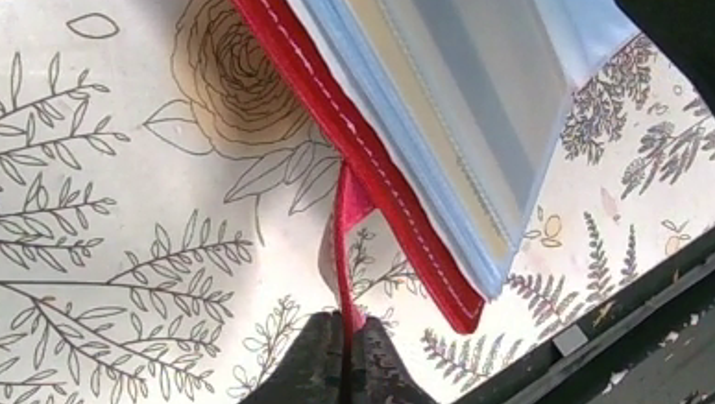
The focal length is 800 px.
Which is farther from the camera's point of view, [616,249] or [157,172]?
[616,249]

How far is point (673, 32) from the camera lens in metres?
0.176

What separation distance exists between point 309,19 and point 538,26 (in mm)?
71

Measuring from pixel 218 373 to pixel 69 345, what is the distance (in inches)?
1.43

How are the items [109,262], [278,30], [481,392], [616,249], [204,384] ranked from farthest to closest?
[616,249]
[481,392]
[204,384]
[109,262]
[278,30]

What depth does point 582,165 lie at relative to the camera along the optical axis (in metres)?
0.247

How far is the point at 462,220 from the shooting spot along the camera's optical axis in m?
0.168

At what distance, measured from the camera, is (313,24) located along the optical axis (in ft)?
0.442

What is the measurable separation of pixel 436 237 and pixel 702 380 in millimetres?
219

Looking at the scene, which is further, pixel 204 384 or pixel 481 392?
pixel 481 392

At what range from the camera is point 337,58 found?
0.457 feet

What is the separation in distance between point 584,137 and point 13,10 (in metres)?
0.168

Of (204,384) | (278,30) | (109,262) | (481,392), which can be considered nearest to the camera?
(278,30)

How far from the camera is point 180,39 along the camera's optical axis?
157 millimetres

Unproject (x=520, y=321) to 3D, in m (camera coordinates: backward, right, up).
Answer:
(-0.244, 0.050, -0.037)

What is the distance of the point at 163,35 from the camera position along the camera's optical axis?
15.5 cm

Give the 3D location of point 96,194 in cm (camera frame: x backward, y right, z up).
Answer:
(-15.3, -5.0, 0.1)

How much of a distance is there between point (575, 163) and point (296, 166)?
0.103 m

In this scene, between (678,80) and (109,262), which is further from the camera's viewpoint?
(678,80)

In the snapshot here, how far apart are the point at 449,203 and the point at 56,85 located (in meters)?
0.079

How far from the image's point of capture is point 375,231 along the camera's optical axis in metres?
0.200

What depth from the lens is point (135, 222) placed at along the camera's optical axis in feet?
0.523

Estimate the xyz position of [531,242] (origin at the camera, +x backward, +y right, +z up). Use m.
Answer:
(-0.239, 0.052, -0.012)
